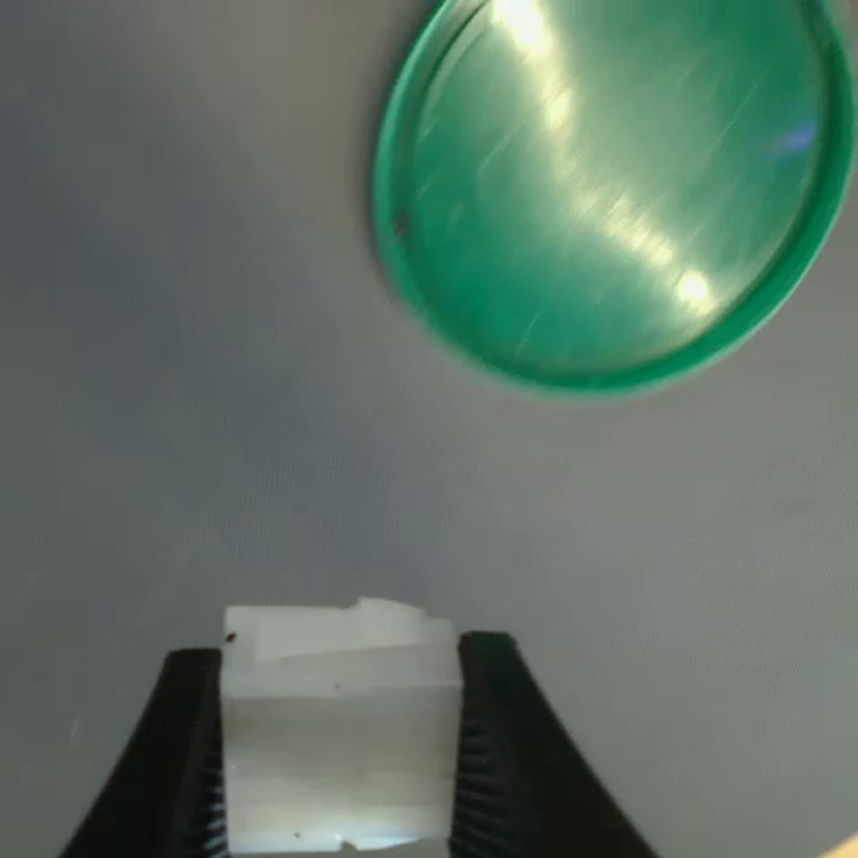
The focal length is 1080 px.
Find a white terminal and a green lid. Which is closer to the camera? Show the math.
White terminal: at (340, 698), depth ~ 11.0 cm
Green lid: at (610, 177), depth ~ 20.5 cm
Depths: 11.0 < 20.5
Closer to the camera: white terminal
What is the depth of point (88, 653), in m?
0.244
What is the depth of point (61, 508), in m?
0.228
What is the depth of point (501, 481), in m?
0.233
